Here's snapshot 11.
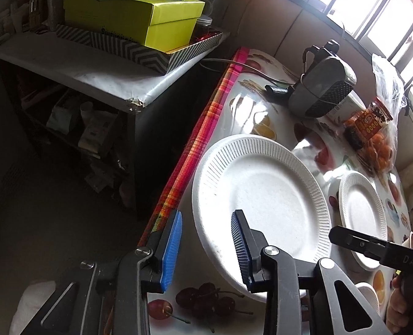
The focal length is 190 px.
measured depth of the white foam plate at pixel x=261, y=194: 18 centimetres
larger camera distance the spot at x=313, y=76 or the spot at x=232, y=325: the spot at x=313, y=76
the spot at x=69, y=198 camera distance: 65 centimetres
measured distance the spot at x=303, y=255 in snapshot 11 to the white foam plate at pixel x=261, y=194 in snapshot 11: 8 centimetres
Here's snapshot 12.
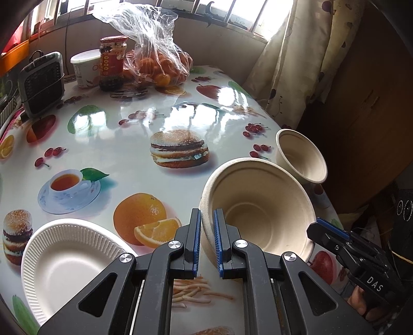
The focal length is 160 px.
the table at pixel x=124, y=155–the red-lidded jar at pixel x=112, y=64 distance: 23 centimetres
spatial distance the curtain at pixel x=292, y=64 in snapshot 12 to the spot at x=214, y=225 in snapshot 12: 59 centimetres
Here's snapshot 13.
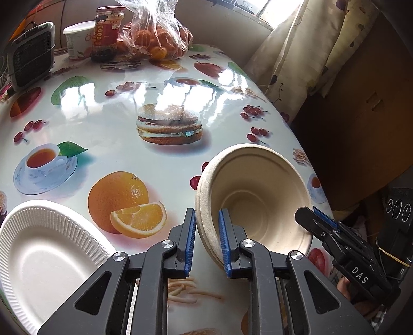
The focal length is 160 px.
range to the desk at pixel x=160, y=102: 22 centimetres
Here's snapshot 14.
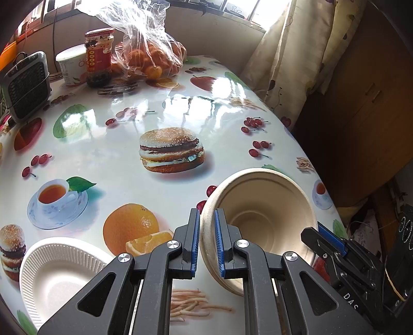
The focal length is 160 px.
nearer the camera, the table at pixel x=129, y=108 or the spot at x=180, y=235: the spot at x=180, y=235
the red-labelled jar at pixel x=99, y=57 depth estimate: 20 centimetres
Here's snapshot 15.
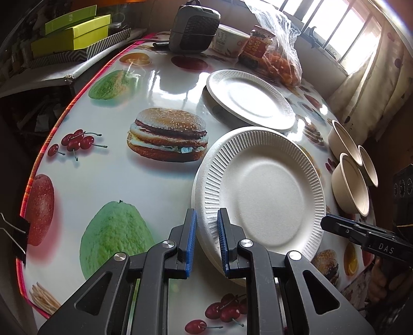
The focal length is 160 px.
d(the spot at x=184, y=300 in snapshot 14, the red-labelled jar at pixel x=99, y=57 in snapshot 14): 42 centimetres
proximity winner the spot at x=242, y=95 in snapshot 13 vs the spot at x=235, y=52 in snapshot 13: the spot at x=242, y=95 in snapshot 13
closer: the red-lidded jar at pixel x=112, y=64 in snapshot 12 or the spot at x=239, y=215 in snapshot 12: the spot at x=239, y=215 in snapshot 12
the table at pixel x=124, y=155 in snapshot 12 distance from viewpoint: 21 centimetres
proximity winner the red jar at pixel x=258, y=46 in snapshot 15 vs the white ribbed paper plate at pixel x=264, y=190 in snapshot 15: the white ribbed paper plate
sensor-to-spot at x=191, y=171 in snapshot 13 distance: 19 centimetres
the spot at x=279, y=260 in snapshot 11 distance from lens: 7 centimetres
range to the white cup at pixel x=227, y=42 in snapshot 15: 34 centimetres
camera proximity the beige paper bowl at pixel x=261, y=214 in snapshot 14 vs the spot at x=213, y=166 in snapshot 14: the beige paper bowl at pixel x=261, y=214 in snapshot 14
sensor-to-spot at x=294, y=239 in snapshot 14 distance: 15 centimetres
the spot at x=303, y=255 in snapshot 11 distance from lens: 16 centimetres
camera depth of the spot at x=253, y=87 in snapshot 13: 37 centimetres
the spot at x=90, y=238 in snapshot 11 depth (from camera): 61 centimetres
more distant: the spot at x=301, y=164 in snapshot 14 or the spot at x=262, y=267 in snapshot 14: the spot at x=301, y=164 in snapshot 14
